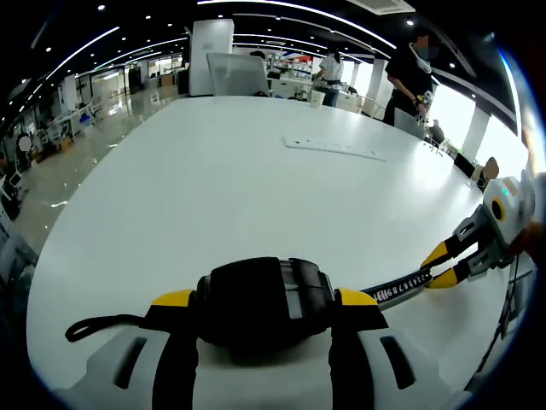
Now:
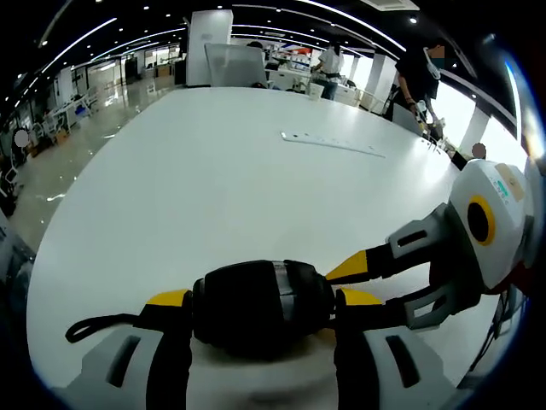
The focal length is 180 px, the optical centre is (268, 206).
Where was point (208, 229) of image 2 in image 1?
[212, 232]
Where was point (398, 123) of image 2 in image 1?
[400, 128]
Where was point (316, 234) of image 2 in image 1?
[318, 237]
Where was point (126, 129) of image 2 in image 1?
[130, 138]
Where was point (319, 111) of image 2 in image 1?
[321, 118]
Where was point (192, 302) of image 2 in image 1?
[197, 300]
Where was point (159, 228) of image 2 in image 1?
[164, 232]
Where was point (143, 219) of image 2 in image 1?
[148, 223]
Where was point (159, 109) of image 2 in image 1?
[163, 118]
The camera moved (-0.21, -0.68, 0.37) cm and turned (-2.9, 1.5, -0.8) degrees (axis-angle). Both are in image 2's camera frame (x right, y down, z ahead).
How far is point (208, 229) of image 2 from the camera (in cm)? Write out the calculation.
In image 1: (212, 232)
Lens distortion: small
With the camera's turn undone = (212, 232) rotated by (2.9, -1.5, 0.8) degrees = (207, 222)
Disparity in y = 222 - 229 = -7 px, too small to triangulate
Depth ≈ 20.4 cm
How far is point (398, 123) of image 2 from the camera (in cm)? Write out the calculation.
In image 1: (400, 128)
Lens distortion: too large to triangulate
Depth ≈ 97.1 cm
